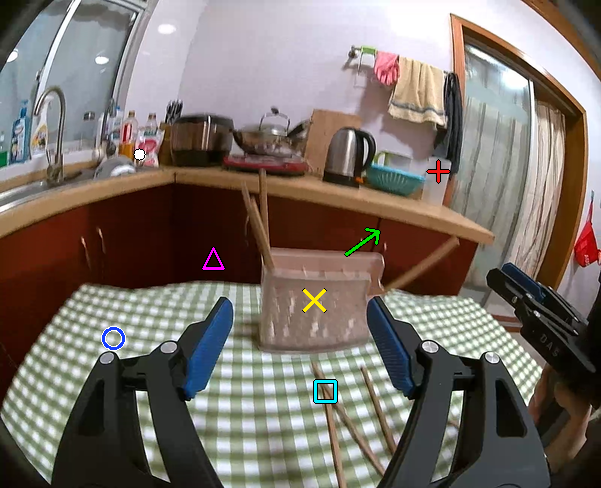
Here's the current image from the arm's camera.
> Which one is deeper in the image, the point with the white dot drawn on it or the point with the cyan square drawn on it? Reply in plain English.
The point with the white dot drawn on it, it's more distant.
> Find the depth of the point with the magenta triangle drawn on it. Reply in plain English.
The camera is 81.4 cm from the point with the magenta triangle drawn on it.
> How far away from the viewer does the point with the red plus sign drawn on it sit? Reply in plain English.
84.5 cm or so.
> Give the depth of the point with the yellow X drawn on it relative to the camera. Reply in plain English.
The depth is 28.7 cm.
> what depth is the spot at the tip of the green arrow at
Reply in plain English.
Roughly 66.0 cm from the viewpoint.
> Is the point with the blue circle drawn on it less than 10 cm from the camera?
No.
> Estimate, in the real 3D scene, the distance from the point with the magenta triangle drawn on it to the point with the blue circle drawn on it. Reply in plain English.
Roughly 56.9 cm in a straight line.
